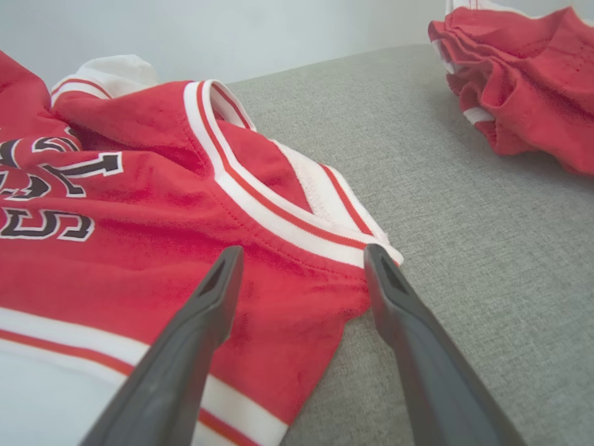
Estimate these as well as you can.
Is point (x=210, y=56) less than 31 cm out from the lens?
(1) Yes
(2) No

2

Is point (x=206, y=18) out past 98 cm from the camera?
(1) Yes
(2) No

2

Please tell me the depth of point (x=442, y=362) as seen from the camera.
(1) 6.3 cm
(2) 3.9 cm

1

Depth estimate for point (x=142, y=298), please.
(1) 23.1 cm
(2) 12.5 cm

2

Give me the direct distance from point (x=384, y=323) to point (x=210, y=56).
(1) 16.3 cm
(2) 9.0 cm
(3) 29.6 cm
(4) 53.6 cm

4

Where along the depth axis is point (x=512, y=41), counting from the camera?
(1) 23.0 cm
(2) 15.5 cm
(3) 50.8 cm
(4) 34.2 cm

2

